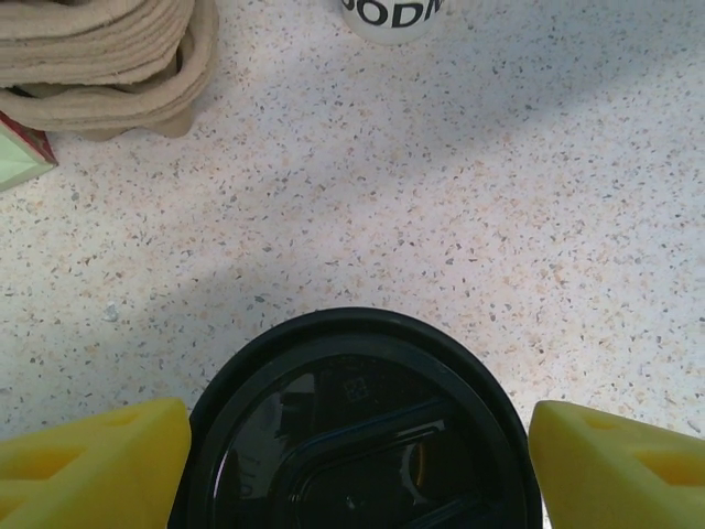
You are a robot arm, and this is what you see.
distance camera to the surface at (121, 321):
207 mm
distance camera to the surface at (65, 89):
184 mm
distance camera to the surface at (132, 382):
198 mm
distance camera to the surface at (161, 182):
233 mm
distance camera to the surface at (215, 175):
234 mm
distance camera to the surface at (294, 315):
209 mm
